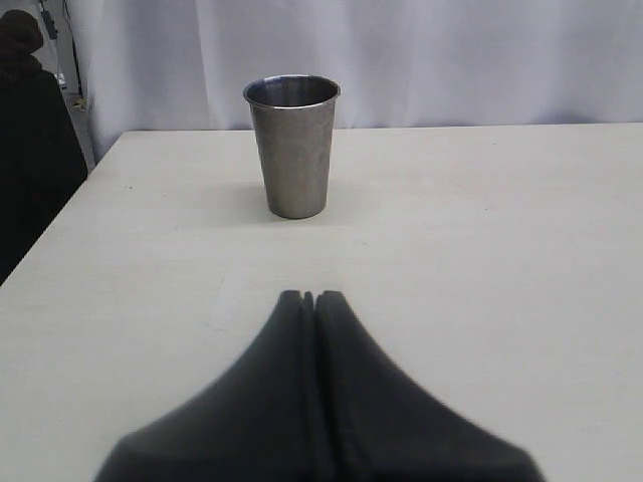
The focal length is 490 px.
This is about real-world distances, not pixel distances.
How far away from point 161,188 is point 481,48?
43.3 centimetres

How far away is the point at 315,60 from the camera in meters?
0.635

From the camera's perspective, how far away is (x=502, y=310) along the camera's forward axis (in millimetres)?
386

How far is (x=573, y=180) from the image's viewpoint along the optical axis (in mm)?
560

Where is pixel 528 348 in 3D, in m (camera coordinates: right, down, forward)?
(0.148, 0.092, 0.353)

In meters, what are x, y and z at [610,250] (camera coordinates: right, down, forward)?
(0.261, 0.029, 0.449)

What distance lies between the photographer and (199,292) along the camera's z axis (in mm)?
409

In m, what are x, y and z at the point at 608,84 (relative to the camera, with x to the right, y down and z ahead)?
(0.384, -0.178, 0.665)

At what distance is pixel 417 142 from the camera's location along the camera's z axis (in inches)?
25.78

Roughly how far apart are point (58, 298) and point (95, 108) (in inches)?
12.81

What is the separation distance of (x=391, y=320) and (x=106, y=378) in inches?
8.06

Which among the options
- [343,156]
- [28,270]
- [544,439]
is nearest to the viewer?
[544,439]

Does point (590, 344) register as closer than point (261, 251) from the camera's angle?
Yes

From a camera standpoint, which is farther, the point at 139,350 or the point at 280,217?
the point at 280,217

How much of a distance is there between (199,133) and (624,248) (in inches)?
20.49

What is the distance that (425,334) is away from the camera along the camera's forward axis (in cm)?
36.6

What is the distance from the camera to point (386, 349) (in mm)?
352

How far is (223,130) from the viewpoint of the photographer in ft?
2.264

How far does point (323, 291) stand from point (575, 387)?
0.189 metres

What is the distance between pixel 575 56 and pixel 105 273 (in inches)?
24.14

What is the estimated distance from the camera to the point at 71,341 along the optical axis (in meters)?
0.365

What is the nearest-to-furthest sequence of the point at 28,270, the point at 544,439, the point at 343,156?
the point at 544,439 < the point at 28,270 < the point at 343,156

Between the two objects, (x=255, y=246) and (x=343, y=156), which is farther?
(x=343, y=156)
